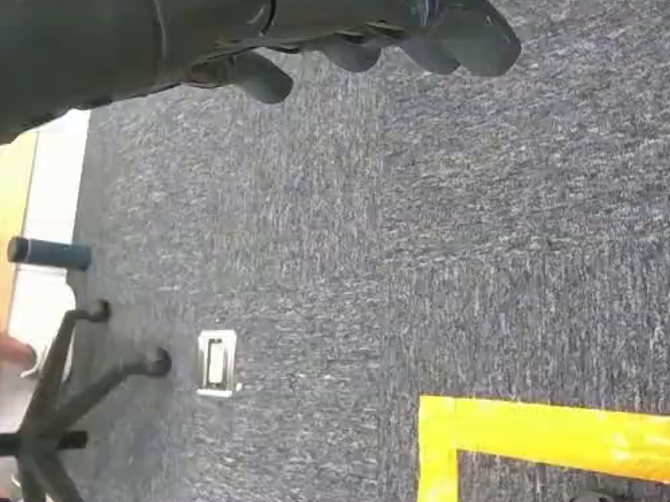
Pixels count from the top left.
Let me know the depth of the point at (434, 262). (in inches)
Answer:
23.9 in
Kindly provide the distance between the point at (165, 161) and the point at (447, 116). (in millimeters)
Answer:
702 mm
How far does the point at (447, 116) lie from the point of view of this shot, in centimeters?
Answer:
62.8 cm
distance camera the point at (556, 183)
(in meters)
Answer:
0.517 m
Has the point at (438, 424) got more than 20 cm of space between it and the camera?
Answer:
Yep
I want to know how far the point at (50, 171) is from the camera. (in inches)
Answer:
60.8 in
